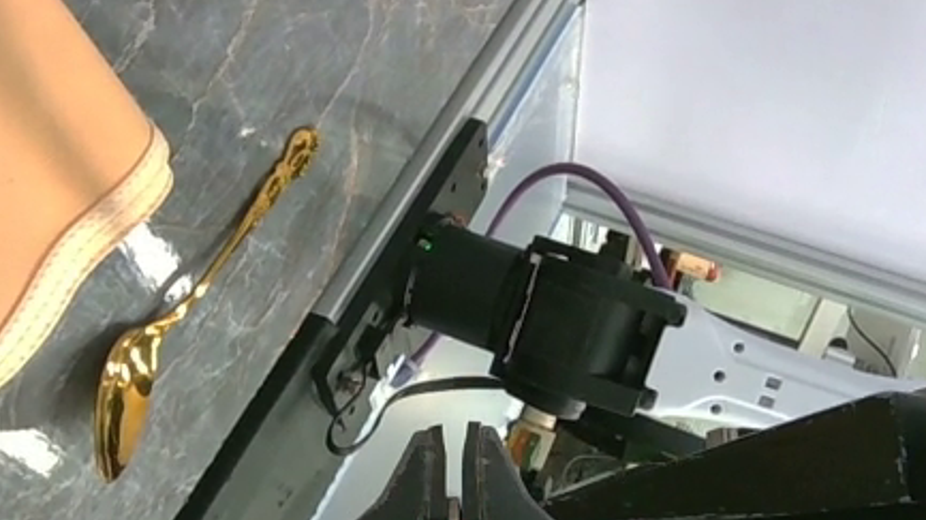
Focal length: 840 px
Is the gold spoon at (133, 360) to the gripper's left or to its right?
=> left
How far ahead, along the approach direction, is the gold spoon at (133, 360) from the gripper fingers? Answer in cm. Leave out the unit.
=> 8.7
